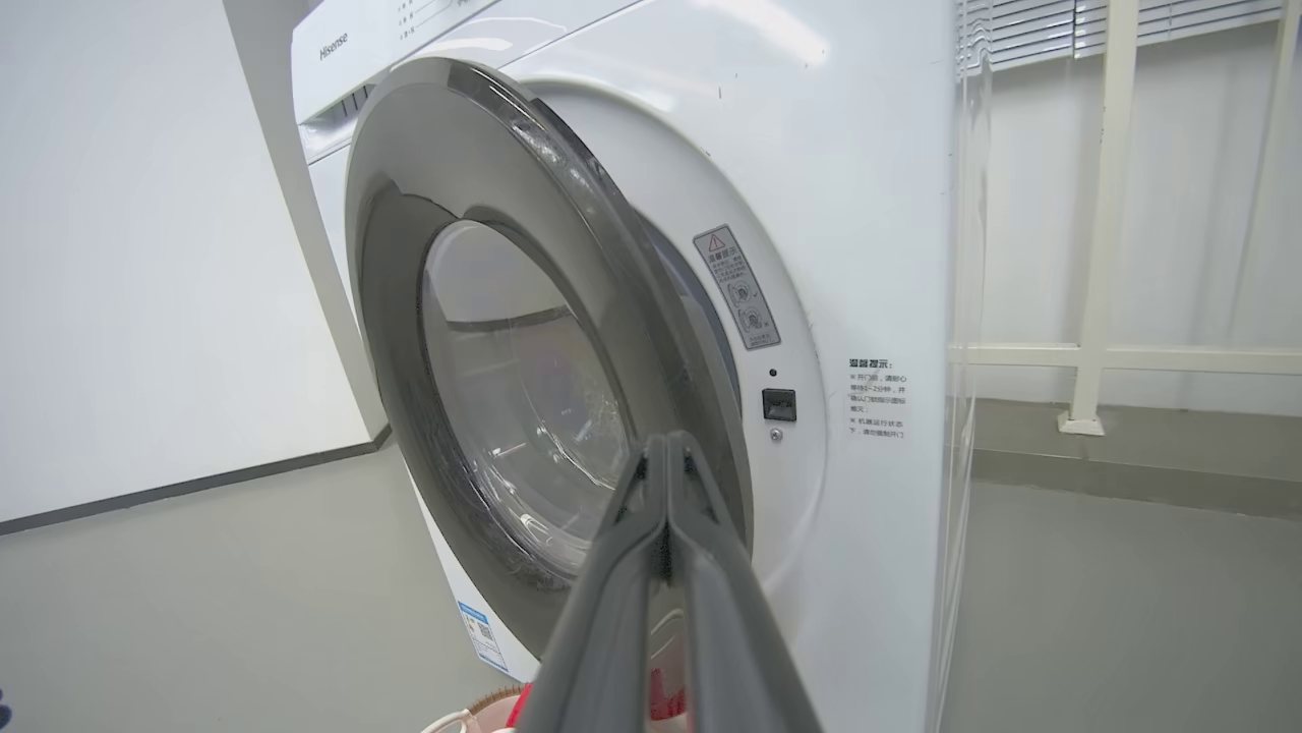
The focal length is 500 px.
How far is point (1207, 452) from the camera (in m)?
0.804
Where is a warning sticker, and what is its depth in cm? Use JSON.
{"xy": [716, 242], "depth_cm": 31.5}
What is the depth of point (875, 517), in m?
0.299
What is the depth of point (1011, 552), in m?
0.766
